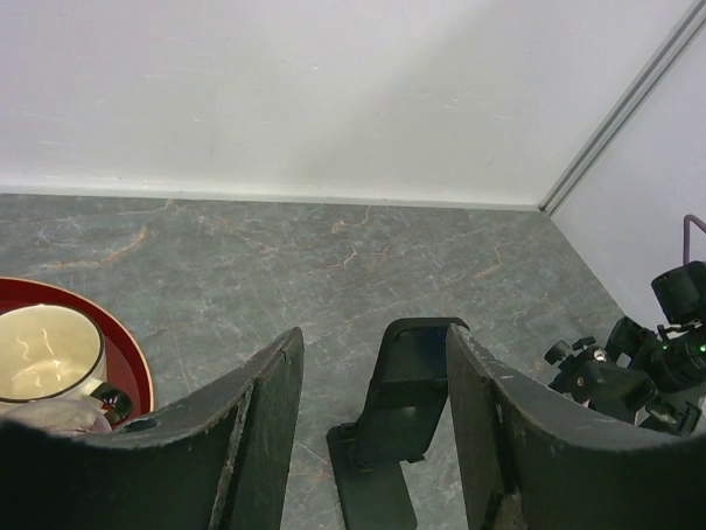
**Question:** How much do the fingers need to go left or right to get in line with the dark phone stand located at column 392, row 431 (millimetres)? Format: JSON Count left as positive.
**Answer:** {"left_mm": -13}

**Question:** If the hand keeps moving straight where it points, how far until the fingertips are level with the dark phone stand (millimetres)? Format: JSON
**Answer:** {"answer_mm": 72}

